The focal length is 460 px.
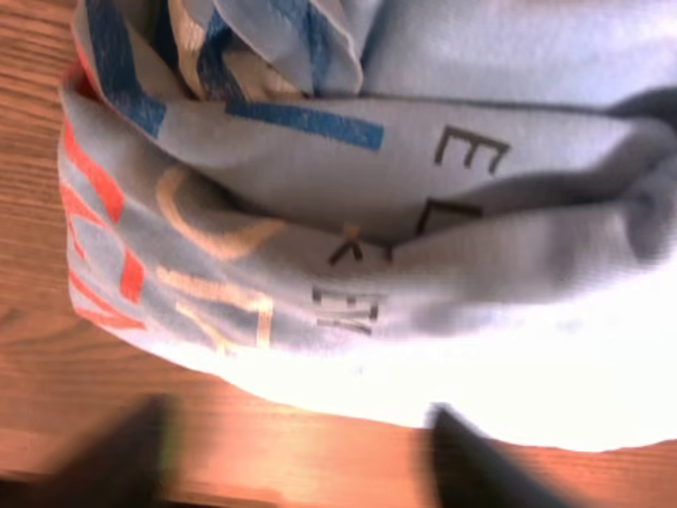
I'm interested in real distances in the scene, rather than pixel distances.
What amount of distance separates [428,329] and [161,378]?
17.2 centimetres

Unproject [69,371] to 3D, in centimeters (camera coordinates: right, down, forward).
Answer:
(-13.9, 6.1, 22.4)

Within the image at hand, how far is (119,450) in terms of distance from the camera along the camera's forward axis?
0.269ft

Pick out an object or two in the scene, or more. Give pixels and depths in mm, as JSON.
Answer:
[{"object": "shirt", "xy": [413, 212], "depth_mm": 101}]

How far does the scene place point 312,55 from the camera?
9.3 centimetres

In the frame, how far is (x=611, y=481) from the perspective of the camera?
0.981 feet

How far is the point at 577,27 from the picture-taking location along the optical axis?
0.09 meters

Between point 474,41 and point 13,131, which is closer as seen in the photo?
point 474,41

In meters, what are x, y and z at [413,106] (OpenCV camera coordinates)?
(0.015, -0.030, 0.095)

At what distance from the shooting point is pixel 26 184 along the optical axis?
150 mm

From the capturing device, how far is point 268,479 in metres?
0.31

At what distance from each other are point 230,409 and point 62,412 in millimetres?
100

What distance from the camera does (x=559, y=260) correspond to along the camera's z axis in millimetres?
94

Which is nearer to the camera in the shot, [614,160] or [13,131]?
[614,160]

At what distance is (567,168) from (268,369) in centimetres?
10.0

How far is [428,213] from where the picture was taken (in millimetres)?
101

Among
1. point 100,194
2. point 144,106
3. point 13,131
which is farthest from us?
point 13,131

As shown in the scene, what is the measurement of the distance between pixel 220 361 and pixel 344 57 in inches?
3.94
